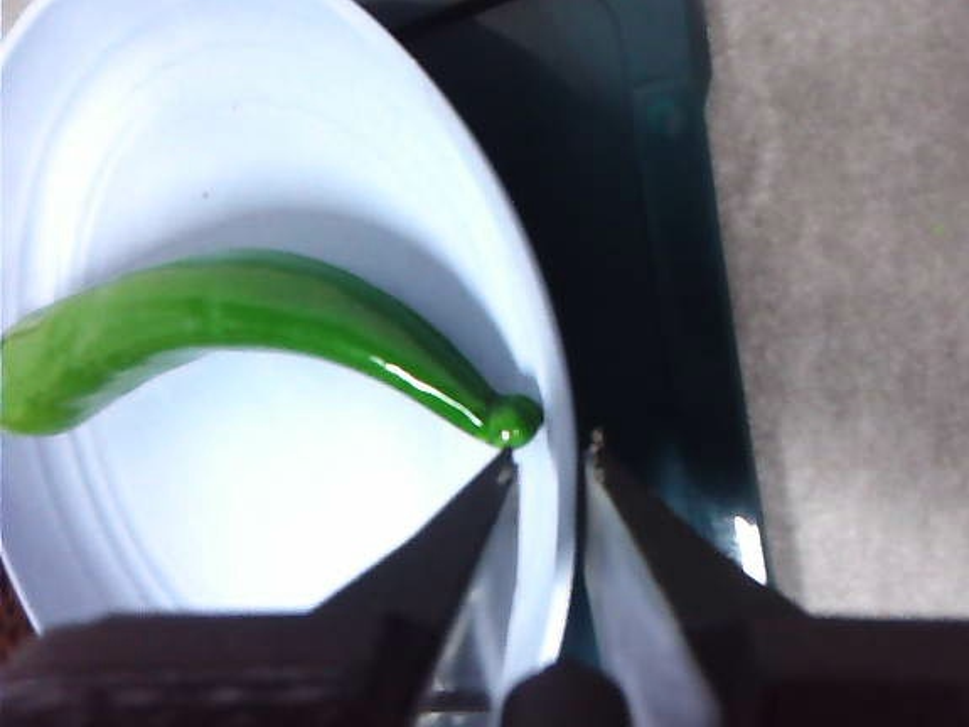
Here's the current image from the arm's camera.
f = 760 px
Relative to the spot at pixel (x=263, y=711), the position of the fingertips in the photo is higher.
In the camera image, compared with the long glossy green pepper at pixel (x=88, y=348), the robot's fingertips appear lower.
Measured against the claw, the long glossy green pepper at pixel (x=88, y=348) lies left.
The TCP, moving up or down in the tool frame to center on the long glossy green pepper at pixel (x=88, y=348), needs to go 0.5 cm up.
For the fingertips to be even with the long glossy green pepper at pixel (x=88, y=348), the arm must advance 5.1 cm.
